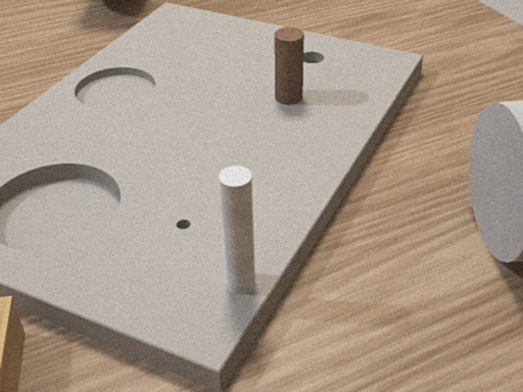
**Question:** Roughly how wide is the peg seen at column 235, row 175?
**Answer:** ~1 centimetre

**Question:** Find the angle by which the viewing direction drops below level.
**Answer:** ~40 deg

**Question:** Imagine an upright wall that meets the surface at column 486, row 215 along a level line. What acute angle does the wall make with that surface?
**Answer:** ~0 deg

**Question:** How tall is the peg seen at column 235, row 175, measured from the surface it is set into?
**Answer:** ~5 centimetres

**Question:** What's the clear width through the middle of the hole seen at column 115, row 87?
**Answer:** ~4 centimetres

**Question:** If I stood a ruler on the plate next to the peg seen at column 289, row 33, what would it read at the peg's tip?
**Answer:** ~3 centimetres

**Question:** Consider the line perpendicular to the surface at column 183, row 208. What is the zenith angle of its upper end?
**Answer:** ~0 deg

